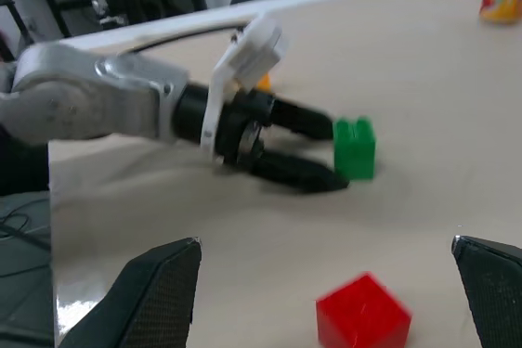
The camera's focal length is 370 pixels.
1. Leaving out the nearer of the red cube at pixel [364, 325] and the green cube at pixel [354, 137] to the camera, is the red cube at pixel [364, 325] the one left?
no
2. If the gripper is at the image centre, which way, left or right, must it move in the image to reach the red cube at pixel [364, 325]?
right
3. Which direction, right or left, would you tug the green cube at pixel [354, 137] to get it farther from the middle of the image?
right
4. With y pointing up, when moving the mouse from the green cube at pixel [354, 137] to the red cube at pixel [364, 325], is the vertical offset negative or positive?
negative
